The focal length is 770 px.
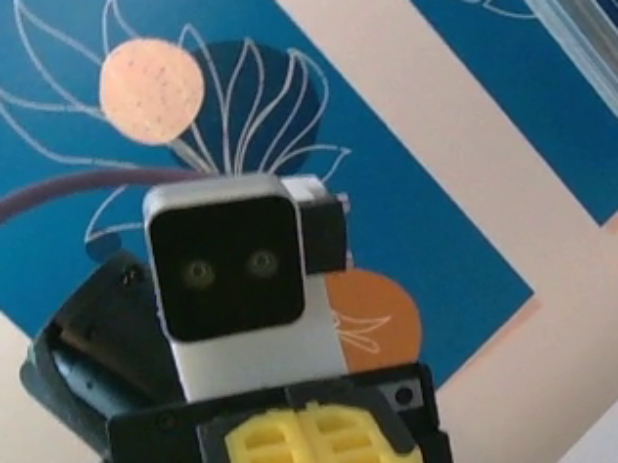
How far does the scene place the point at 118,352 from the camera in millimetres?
292

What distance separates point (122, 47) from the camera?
31.33 inches

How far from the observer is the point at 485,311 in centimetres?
83.4

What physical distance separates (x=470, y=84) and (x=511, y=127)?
65mm

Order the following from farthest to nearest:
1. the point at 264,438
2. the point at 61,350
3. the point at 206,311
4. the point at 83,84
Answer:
1. the point at 83,84
2. the point at 61,350
3. the point at 206,311
4. the point at 264,438

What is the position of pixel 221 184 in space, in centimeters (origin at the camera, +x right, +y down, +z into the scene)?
(-2.4, -1.3, 22.4)

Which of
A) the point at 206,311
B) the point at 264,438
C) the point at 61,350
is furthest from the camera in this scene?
the point at 61,350

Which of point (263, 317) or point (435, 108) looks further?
point (435, 108)

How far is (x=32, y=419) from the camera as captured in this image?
2.583ft

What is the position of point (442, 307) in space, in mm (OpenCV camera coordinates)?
(147, 84, 829)

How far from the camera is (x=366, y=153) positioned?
32.31 inches

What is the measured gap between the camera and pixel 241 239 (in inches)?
8.60

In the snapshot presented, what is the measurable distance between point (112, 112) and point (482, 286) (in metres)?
0.423

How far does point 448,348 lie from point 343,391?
0.636m

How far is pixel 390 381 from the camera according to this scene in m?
0.244

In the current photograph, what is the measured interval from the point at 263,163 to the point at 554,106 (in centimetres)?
32.7

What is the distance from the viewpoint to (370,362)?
32.28 inches

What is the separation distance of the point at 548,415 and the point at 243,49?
1.701 ft

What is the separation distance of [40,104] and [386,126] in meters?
0.342

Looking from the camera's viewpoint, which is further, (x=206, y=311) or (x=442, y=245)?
(x=442, y=245)

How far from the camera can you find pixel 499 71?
0.835 metres

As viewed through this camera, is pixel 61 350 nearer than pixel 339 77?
Yes

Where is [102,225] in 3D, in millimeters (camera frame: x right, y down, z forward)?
(-202, -4, 793)
